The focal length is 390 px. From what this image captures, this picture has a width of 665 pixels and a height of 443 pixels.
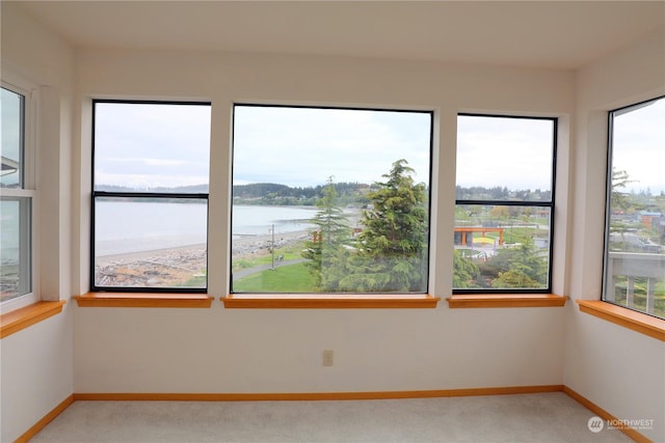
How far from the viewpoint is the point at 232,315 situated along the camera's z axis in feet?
9.44

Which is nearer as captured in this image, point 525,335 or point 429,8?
point 429,8

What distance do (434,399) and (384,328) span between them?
0.65 m

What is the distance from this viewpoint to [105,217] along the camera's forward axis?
2.94 meters

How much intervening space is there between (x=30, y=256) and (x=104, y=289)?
1.77 ft

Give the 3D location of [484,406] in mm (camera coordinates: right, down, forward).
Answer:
(1110, 1349, 2867)

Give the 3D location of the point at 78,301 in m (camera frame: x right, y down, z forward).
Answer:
(-1.80, 0.57, 2.79)

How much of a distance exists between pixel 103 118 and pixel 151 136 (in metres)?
0.37

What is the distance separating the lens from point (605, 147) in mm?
2951

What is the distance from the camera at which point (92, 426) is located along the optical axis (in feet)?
8.21

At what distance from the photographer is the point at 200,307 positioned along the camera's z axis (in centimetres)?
285

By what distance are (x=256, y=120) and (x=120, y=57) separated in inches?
39.9

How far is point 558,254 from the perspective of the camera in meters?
3.15

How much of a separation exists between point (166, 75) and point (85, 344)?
6.61 feet

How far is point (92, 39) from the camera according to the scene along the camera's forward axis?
8.59 feet

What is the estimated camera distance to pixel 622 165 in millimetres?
2824

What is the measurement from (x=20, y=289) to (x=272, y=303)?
159cm

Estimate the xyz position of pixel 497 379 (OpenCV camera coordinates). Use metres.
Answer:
(1.28, 1.22, 3.05)

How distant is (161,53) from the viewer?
109 inches

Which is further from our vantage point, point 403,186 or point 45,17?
point 403,186

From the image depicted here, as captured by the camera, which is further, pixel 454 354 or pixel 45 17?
pixel 454 354
